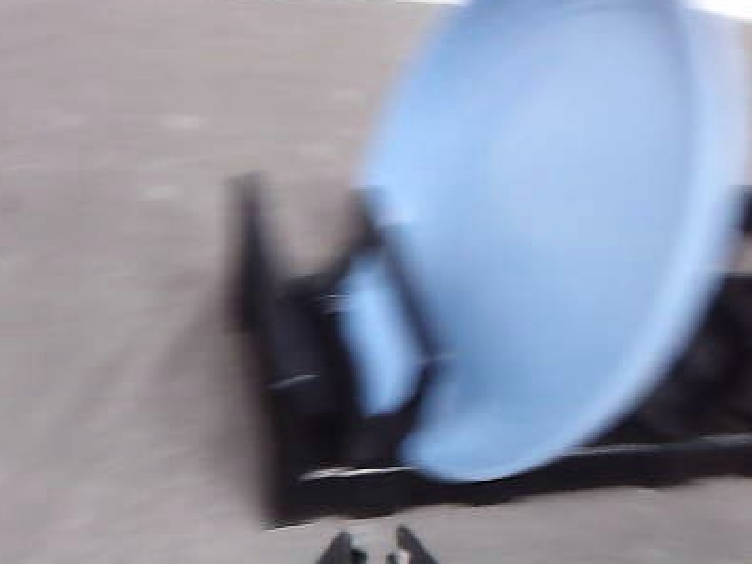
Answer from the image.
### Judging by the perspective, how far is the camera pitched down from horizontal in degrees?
39

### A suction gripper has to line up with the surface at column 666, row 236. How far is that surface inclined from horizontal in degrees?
88

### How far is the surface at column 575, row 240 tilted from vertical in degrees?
20

